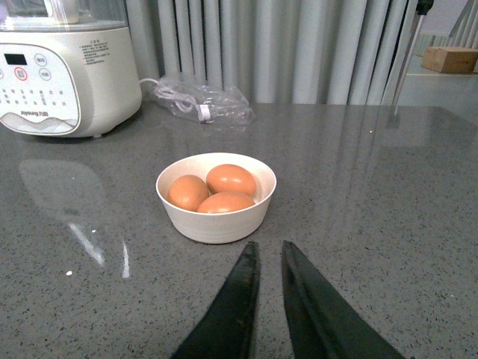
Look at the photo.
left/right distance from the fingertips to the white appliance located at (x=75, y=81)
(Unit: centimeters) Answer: 24.5 centimeters left
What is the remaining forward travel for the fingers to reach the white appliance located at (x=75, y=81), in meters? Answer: 0.363 meters
